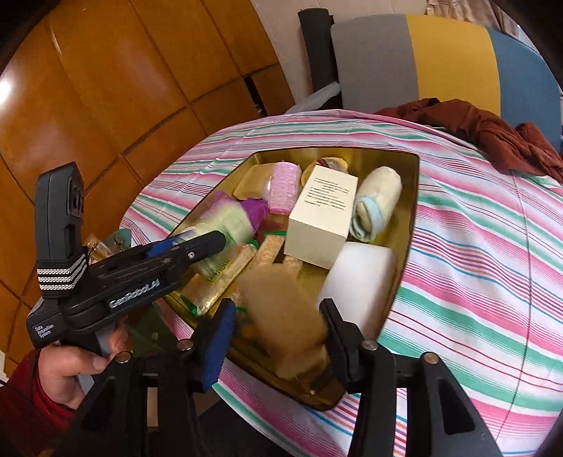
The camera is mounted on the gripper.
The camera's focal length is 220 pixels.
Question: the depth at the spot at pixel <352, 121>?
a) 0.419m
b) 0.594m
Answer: a

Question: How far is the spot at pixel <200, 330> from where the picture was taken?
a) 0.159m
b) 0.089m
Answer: b

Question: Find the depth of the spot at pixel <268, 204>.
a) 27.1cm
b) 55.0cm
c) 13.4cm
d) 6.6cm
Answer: a

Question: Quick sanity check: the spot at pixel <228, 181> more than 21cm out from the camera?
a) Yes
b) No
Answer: a

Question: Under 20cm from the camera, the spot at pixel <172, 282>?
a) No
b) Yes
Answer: b

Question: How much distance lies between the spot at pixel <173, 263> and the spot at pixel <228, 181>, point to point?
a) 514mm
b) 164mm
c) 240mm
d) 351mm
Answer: c

